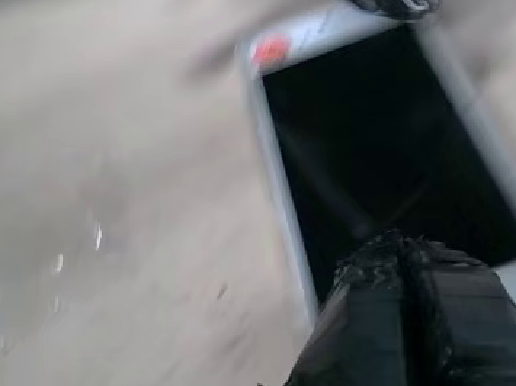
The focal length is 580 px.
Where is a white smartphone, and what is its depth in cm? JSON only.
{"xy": [323, 81], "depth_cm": 16.4}
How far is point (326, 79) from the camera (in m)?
0.165
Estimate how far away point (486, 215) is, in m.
0.129
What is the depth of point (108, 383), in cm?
13.2
